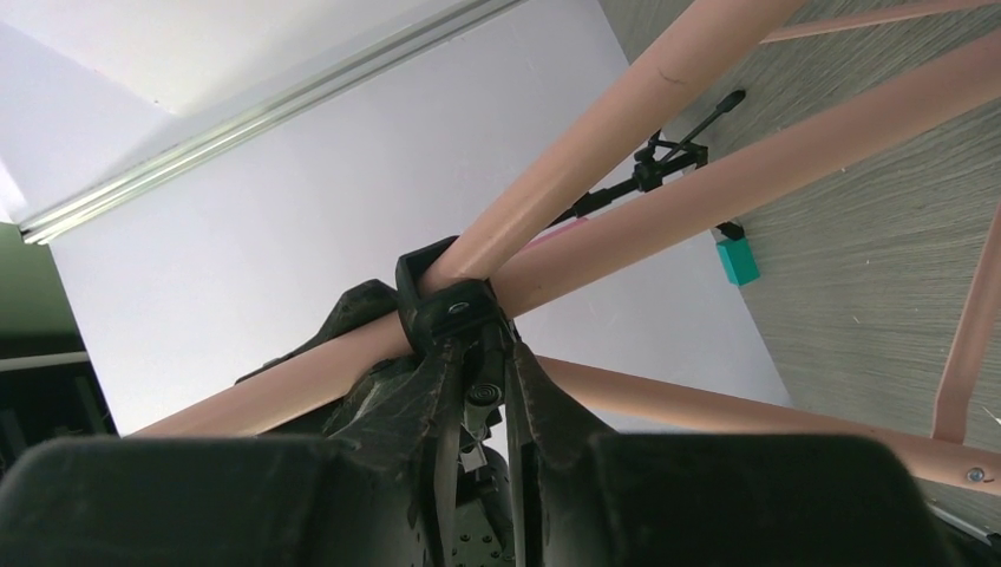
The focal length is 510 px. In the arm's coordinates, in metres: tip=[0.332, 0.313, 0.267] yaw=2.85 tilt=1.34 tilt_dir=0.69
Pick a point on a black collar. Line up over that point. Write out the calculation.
Black collar: at (452, 307)
Going straight down, the gripper lands: right of the picture
Error right in the picture ≈ -0.017 m
Error up in the picture ≈ 0.005 m
Picture right, in the arm's axes = (cos(yaw), sin(yaw)) = (cos(2.85), sin(2.85)) = (-0.958, 0.287)
Picture up, in the arm's axes = (-sin(yaw), cos(yaw)) = (-0.287, -0.958)
Move = error right * picture right + error up * picture up = -0.017 * (-0.958, 0.287) + 0.005 * (-0.287, -0.958) = (0.015, -0.010) m
Target = tip + move = (0.332, 0.313) + (0.015, -0.010) = (0.347, 0.303) m
Length of the move = sqrt(0.015^2 + (-0.010)^2) = 0.018 m
Lined up before moving (within 0.02 m)? 0.018 < 0.02, so yes
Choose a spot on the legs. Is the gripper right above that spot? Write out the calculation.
Legs: at (732, 177)
Going straight down, the gripper lands: right of the picture
Error right in the picture ≈ -0.017 m
Error up in the picture ≈ -0.013 m
Picture right, in the arm's axes = (cos(yaw), sin(yaw)) = (cos(2.85), sin(2.85)) = (-0.958, 0.287)
Picture up, in the arm's axes = (-sin(yaw), cos(yaw)) = (-0.287, -0.958)
Move = error right * picture right + error up * picture up = -0.017 * (-0.958, 0.287) + (-0.013) * (-0.287, -0.958) = (0.020, 0.008) m
Target = tip + move = (0.332, 0.313) + (0.020, 0.008) = (0.352, 0.321) m
Length of the move = sqrt(0.020^2 + 0.008^2) = 0.022 m
Lined up (within 0.02 m)? 0.022 >= 0.02, so no
